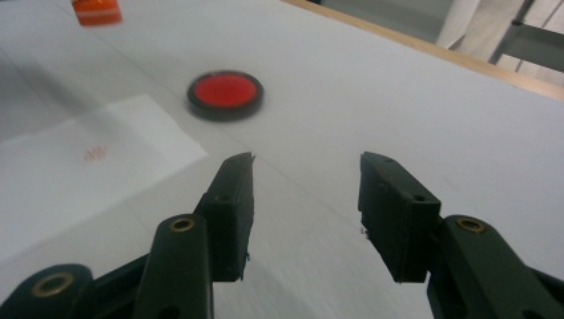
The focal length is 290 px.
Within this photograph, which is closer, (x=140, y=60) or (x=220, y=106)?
(x=220, y=106)

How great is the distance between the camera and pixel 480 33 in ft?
6.203

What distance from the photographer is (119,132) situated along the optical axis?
0.755 ft

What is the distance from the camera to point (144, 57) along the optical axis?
1.047 feet

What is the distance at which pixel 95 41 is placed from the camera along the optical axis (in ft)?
1.107

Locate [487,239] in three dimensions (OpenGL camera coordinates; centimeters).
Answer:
(4.5, -1.8, -6.2)

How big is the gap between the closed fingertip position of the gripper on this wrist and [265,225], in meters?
0.077

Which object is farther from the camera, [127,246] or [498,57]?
[498,57]

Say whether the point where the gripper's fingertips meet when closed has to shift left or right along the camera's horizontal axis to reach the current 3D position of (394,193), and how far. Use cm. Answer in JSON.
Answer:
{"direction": "right", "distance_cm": 2.1}

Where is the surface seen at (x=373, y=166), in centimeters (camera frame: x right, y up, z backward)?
(2.8, -0.2, -8.9)

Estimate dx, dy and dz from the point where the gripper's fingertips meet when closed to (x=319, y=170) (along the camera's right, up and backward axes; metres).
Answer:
(0.020, -0.002, -0.102)

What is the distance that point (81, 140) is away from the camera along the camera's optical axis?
221mm

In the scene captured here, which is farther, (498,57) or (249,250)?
(498,57)

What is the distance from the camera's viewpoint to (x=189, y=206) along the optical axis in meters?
0.184

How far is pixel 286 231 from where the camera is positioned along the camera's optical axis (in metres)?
0.176

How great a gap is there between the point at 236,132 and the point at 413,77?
0.217 metres

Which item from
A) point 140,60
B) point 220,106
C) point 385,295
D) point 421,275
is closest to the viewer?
point 421,275

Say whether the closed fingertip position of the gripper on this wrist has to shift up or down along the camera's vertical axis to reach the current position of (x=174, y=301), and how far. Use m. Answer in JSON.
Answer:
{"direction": "down", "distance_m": 0.017}

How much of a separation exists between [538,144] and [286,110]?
0.736 feet

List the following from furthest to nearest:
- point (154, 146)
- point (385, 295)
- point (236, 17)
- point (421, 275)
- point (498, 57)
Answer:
1. point (498, 57)
2. point (236, 17)
3. point (154, 146)
4. point (385, 295)
5. point (421, 275)

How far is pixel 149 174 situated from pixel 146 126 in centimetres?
5.5

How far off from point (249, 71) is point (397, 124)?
0.162m

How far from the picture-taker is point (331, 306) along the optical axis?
0.147m

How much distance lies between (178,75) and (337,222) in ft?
0.731

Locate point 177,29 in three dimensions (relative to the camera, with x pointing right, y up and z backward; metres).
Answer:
(-0.137, 0.170, -0.379)

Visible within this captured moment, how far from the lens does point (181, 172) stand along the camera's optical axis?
8.07 inches

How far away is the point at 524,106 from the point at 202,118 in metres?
0.322
